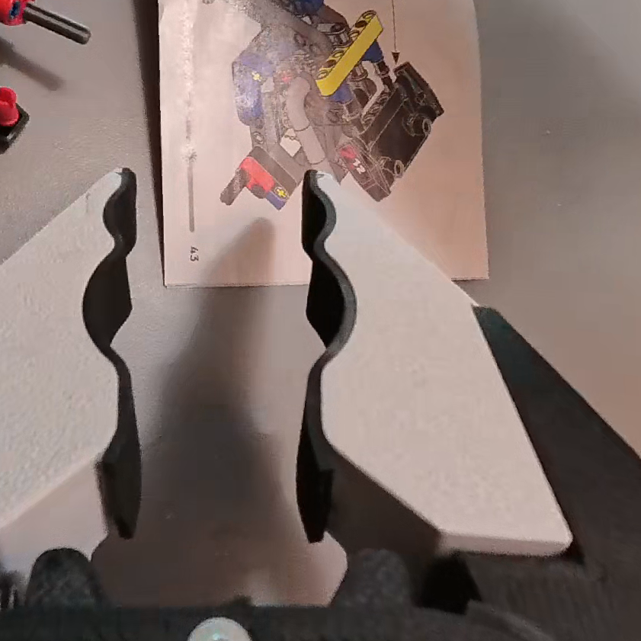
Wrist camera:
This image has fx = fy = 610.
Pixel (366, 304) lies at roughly 95 mm from the camera.
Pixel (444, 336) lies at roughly 92 mm from the camera.
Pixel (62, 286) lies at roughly 90 mm from the camera.
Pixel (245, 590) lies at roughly 148 mm from the camera.
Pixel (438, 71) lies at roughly 191 mm from the camera.
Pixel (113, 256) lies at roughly 97 mm from the camera.
